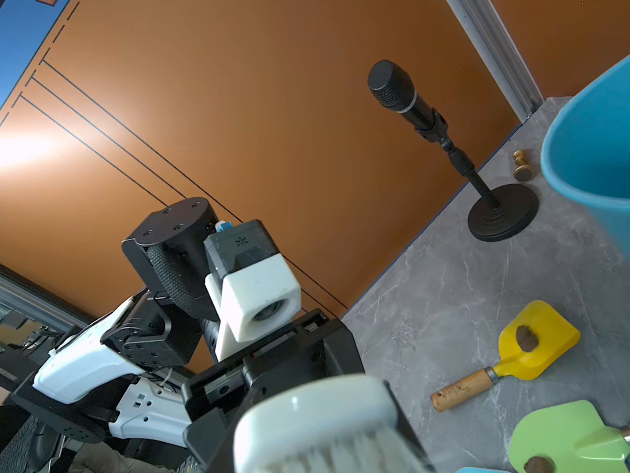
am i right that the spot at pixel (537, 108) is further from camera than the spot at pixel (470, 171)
yes
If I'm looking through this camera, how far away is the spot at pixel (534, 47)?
Looks like 56.7 cm.
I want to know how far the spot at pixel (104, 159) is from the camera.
I'd estimate 58.5 cm.
